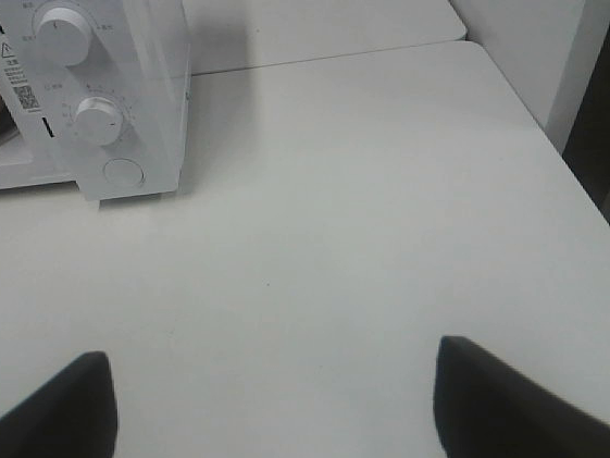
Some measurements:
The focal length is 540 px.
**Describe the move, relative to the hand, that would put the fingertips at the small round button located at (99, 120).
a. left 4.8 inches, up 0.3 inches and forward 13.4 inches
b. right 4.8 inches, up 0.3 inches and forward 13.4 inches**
a

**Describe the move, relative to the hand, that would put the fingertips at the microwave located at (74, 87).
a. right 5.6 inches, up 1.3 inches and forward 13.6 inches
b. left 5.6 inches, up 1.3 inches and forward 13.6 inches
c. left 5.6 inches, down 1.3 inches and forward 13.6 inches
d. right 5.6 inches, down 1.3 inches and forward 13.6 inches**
b

